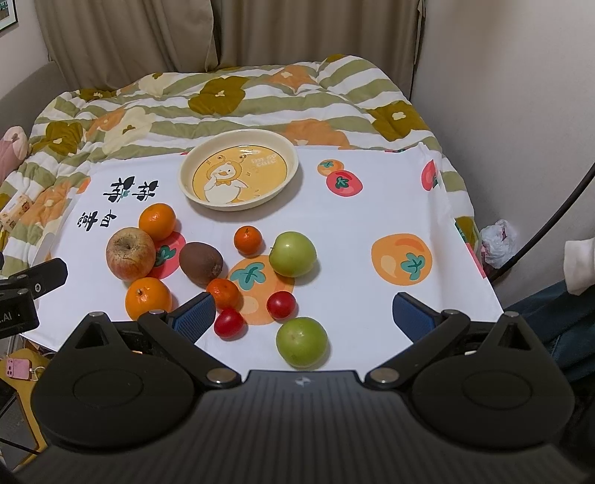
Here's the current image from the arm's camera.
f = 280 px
Two claims: the wrinkled red apple at pixel (131, 247) is to the left of the green apple at pixel (292, 257), or the wrinkled red apple at pixel (131, 247) is to the right of the green apple at pixel (292, 257), from the camera's view. Which direction appears in the true claim: right or left?
left
A guess about which side of the green apple at pixel (292, 257) the wrinkled red apple at pixel (131, 247) is on turned out correct. Which side was guessed, left or right?
left
